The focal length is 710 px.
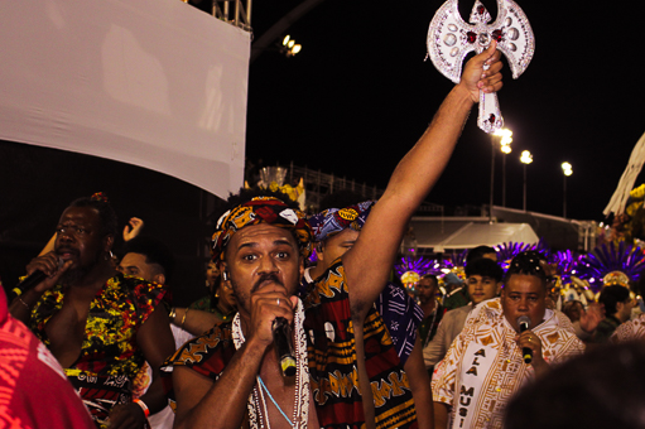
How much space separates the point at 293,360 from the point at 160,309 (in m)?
1.83

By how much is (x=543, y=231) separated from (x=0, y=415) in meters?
35.7

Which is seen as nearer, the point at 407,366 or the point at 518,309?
the point at 407,366

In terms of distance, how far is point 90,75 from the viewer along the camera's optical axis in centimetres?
628

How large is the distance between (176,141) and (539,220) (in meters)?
30.9

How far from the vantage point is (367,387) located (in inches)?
101

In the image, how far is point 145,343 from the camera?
3610 mm

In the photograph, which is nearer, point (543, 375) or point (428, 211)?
point (543, 375)

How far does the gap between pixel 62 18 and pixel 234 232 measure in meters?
4.24

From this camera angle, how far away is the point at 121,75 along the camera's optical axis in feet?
21.5

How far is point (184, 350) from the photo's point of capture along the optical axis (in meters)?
2.55

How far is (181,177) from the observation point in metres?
7.14

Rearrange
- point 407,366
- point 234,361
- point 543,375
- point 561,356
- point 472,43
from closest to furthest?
point 543,375
point 234,361
point 472,43
point 407,366
point 561,356

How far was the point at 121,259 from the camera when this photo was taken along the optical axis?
5.41m

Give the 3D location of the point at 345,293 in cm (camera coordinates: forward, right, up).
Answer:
(251, 8, -28)

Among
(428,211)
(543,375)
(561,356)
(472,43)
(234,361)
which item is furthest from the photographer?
(428,211)

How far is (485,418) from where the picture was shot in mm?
4372

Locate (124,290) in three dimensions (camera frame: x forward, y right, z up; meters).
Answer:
(3.69, -1.02, -0.39)

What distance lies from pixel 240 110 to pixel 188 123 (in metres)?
0.73

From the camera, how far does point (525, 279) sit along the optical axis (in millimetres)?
4692

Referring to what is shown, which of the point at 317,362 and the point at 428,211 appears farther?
the point at 428,211

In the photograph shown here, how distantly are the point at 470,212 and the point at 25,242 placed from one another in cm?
2991

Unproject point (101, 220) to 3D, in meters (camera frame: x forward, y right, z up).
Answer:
(3.83, -1.18, -0.03)
